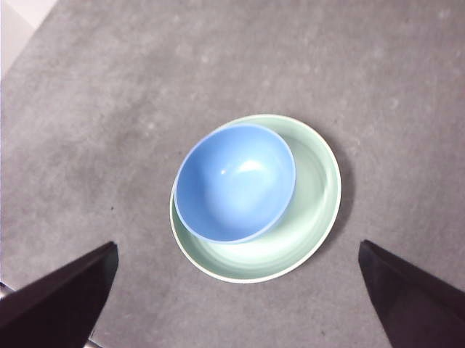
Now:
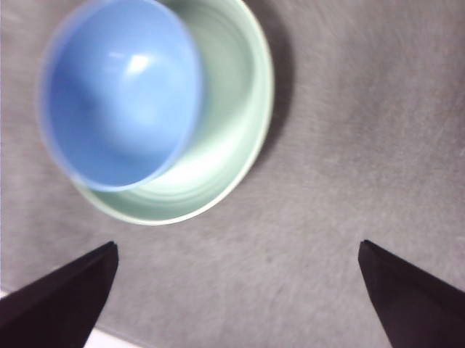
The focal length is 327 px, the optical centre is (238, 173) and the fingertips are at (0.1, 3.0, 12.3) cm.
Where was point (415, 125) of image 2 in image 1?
[445, 239]
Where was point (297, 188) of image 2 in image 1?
[352, 275]
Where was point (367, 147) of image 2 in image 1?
[408, 250]
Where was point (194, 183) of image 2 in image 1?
[266, 258]
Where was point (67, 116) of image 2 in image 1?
[189, 191]
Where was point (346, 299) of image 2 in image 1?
out of view
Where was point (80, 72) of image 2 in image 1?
[204, 166]
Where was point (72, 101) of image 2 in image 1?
[194, 183]
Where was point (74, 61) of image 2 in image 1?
[205, 157]
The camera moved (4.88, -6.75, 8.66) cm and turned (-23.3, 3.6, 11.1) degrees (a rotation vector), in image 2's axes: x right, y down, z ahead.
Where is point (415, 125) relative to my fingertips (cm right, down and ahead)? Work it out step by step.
In image 1: (445, 239)
Lens distortion: small
Without the rotation = (445, 239) rotated by (23.3, -3.6, -11.1) degrees = (418, 66)
Disparity in y = 66 - 125 = -59 px
Pixels from centre = 66 - 173 = -107 px
Depth = (focal length * move down - pixels from centre * move ahead) / disparity = (327 * (-6.75) - (-107) * 8.66) / (-59) = (-2207.25 - (-926.62)) / (-59) = -1280.63 / (-59) = 21.7 cm
Right of the camera = (x - centre x) * depth / focal length = (415 - 238) * 21.7 / 327 = 11.7 cm
Down from the camera = (y - centre y) * depth / focal length = (125 - 173) * 21.7 / 327 = -3.2 cm
From the fingertips = (right, down, depth) - fingertips = (11.7, -3.2, 21.7) - (0.1, 3.0, 12.3) = (11.6, -6.2, 9.4) cm
Between the fingers? no
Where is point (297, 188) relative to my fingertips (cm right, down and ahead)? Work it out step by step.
In image 1: (352, 275)
Lens distortion: small
Without the rotation = (352, 275) rotated by (23.3, -3.6, -11.1) degrees = (330, 118)
Disparity in y = 118 - 188 = -70 px
Pixels from centre = 118 - 173 = -55 px
Depth = (focal length * move down - pixels from centre * move ahead) / disparity = (327 * (-6.75) - (-55) * 8.66) / (-70) = (-2207.25 - (-476.3)) / (-70) = -1730.95 / (-70) = 24.7 cm
Right of the camera = (x - centre x) * depth / focal length = (297 - 238) * 24.7 / 327 = 4.5 cm
Down from the camera = (y - centre y) * depth / focal length = (188 - 173) * 24.7 / 327 = 1.1 cm
From the fingertips = (right, down, depth) - fingertips = (4.5, 1.1, 24.7) - (0.1, 3.0, 12.3) = (4.4, -1.9, 12.4) cm
Between the fingers? no
